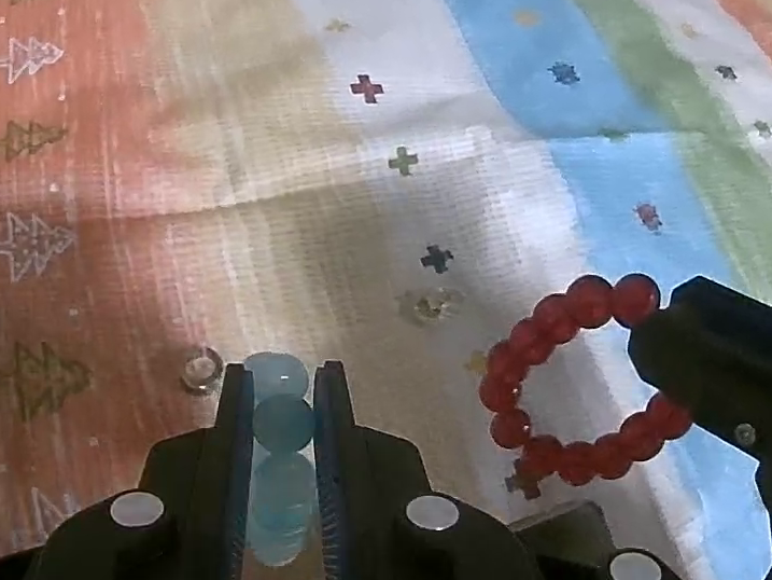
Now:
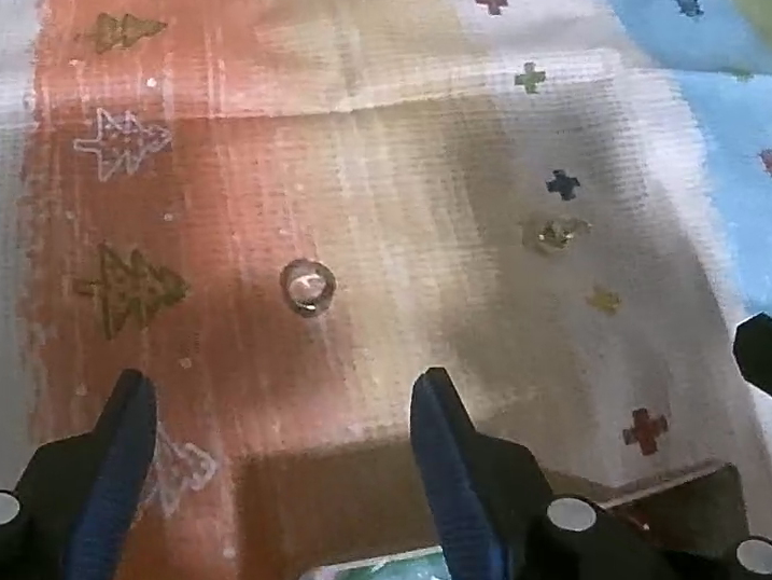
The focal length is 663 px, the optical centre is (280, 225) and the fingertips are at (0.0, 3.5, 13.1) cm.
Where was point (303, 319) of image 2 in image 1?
[196, 398]
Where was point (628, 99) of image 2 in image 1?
[499, 173]
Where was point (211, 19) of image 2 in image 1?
[108, 124]
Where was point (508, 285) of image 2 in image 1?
[386, 357]
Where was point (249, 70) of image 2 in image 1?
[143, 172]
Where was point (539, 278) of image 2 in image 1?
[416, 348]
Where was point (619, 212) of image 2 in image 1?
[492, 280]
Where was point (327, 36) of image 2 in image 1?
[215, 134]
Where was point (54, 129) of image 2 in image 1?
out of view
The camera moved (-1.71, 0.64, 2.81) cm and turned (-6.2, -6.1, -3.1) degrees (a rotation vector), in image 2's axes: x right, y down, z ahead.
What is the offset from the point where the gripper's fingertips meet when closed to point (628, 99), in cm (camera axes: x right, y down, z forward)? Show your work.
Same point in image 1: (499, 173)
Lens distortion: too large to triangulate
Depth ≈ 29.1 cm
Right of the camera ≈ 17.1 cm
Down from the camera ≈ -6.2 cm
From the fingertips = (right, down, depth) − fingertips = (17.1, -6.2, 29.1) − (0.0, 3.5, 13.1) = (17.1, -9.7, 16.0) cm
Between the fingers? no
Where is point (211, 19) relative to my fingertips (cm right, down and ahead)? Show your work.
Same point in image 1: (108, 124)
Lens distortion: too large to triangulate
Depth ≈ 30.9 cm
Right of the camera ≈ -3.4 cm
Down from the camera ≈ -9.9 cm
From the fingertips = (right, down, depth) − fingertips = (-3.4, -9.9, 30.9) − (0.0, 3.5, 13.1) = (-3.4, -13.4, 17.8) cm
Between the fingers? no
